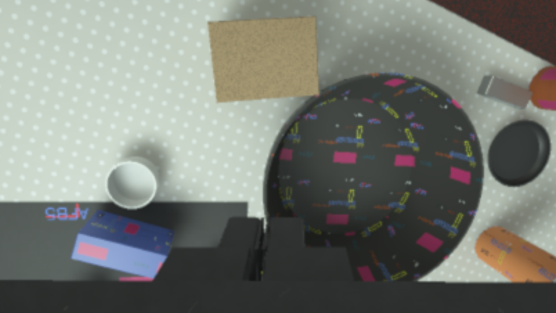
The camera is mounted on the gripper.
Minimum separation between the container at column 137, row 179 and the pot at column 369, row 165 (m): 0.118 m
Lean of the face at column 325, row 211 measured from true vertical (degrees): 90°
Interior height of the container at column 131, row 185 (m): 0.023 m
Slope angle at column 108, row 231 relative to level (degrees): 90°
